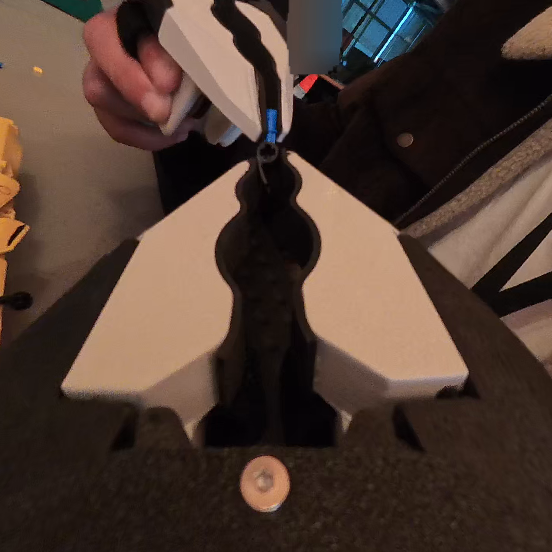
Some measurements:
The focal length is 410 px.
I want to know how far point (132, 498) is from the camera. 54 mm
I want to know how far point (512, 294) is from the camera. 287 mm
I want to know how far point (264, 251) is from the camera. 357 mm
I want to know how far point (447, 36) is from the camera. 358 mm
I want to know how far point (278, 186) is from the camera. 137 mm
I want to know how far point (210, 90) is from the camera. 143 mm
Estimate depth: point (270, 148). 132 mm
